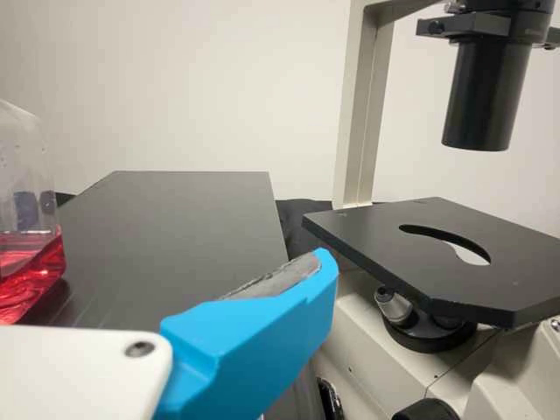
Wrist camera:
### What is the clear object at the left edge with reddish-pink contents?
It is a clear container, likely a culture flask, holding reddish-pink liquid.

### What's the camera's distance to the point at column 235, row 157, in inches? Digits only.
38.0

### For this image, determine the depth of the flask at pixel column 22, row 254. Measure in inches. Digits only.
9.4

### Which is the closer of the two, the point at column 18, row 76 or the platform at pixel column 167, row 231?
platform at pixel column 167, row 231

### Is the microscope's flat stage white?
No, the microscope's flat stage is black.

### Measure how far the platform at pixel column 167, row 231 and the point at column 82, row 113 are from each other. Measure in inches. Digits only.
27.5

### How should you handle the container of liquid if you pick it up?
Grip it gently by its sides and move it slowly, keeping it level so the liquid doesn't slosh or spill.

